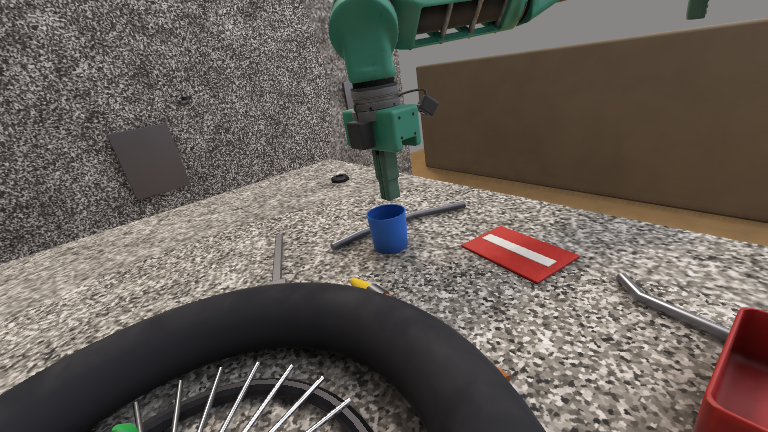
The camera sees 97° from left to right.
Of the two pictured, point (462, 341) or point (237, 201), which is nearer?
point (462, 341)

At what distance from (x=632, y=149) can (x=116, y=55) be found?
2700 mm

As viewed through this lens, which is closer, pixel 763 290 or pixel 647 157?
pixel 763 290

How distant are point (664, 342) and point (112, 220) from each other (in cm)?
167.0

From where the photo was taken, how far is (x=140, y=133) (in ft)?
4.321

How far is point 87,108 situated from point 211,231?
95.0cm

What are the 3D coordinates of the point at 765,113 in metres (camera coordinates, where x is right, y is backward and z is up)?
(1.868, -1.683, 0.502)

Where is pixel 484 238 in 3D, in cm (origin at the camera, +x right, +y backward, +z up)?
(15.0, -51.4, -3.4)

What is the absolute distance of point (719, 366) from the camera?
0.229 m

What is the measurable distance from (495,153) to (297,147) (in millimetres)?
1851

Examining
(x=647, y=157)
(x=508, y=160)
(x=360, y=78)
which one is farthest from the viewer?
(x=508, y=160)

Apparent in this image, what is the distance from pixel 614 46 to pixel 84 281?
2634mm

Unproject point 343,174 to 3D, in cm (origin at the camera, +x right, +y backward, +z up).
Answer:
(-10.9, -92.4, 11.2)

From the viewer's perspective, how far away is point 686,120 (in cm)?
191.8

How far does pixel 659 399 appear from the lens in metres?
0.265

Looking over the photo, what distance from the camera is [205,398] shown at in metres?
0.311

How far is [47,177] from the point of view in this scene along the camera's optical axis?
119.7 centimetres

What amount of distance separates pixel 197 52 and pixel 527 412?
1648mm

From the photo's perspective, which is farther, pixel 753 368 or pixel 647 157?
pixel 647 157

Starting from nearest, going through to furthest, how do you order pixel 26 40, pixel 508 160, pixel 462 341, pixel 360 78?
1. pixel 462 341
2. pixel 360 78
3. pixel 26 40
4. pixel 508 160

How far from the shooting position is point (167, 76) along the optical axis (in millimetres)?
1346

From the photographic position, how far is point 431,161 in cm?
358.3

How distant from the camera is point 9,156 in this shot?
1129 mm
